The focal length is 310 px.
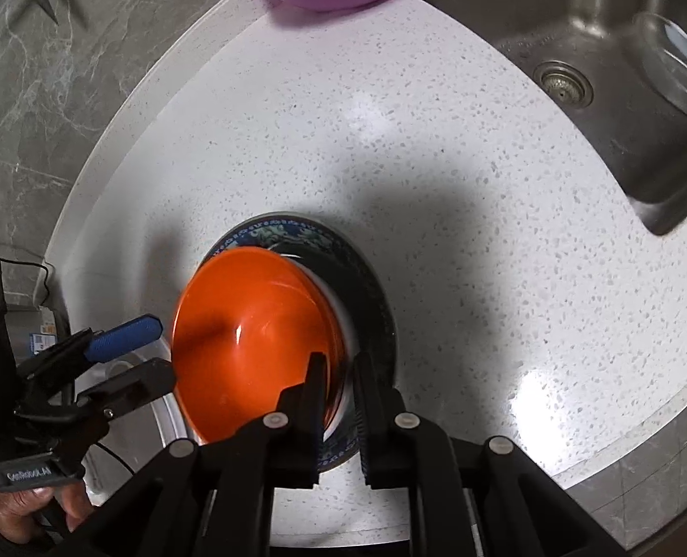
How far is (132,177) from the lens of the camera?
382 mm

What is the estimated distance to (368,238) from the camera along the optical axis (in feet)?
0.668

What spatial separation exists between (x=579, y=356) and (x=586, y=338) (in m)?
0.012

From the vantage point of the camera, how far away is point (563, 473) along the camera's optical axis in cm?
12.9

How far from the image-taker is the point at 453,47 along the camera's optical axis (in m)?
0.191

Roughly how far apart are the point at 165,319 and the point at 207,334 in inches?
6.68

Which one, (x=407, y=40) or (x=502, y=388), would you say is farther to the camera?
(x=407, y=40)

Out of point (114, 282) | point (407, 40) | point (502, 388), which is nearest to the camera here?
point (502, 388)

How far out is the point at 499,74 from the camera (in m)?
0.173

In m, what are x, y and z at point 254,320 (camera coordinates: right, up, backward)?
(-0.050, -0.024, -0.167)

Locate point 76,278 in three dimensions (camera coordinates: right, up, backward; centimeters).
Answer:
(-56.2, 0.2, -46.8)

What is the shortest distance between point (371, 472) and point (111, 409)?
4.73 inches

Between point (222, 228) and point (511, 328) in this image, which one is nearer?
point (511, 328)

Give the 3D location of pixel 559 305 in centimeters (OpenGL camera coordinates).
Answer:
(12.6, -1.5, -14.8)

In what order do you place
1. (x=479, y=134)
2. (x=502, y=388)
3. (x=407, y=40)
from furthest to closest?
(x=407, y=40), (x=479, y=134), (x=502, y=388)

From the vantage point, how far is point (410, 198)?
195mm

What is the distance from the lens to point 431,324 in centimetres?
17.8

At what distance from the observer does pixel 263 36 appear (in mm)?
295

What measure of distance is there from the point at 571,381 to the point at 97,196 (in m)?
0.721

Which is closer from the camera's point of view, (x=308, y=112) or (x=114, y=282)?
(x=308, y=112)

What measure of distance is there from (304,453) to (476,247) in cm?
15.3

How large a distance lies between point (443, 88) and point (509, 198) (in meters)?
0.102

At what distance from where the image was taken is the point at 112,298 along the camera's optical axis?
0.363m
